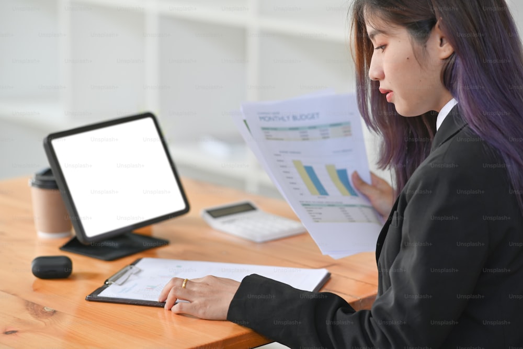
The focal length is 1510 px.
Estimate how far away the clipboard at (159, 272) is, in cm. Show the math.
Endpoints: (104, 281), (327, 281)
Physical size ≈ 35.0 cm
Size in the image = 327 - 104 = 223 px
Depth = focal length · physical size / size in the image = 1510 · 35.0 / 223 = 237.0 cm
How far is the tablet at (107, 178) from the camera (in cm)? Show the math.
Endpoints: (61, 193), (171, 156)
Physical size ≈ 19.5 cm
Size in the image = √((171 - 61)² + (193 - 156)²) = 116 px
Depth = focal length · physical size / size in the image = 1510 · 19.5 / 116 = 253.8 cm
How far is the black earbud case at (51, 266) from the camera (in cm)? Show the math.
Endpoints: (31, 267), (72, 267)
Physical size ≈ 6.5 cm
Size in the image = 72 - 31 = 41 px
Depth = focal length · physical size / size in the image = 1510 · 6.5 / 41 = 239.4 cm
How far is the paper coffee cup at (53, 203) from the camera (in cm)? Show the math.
Endpoints: (36, 173), (57, 238)
Physical size ≈ 11.6 cm
Size in the image = √((57 - 36)² + (238 - 173)²) = 68 px
Depth = focal length · physical size / size in the image = 1510 · 11.6 / 68 = 257.6 cm
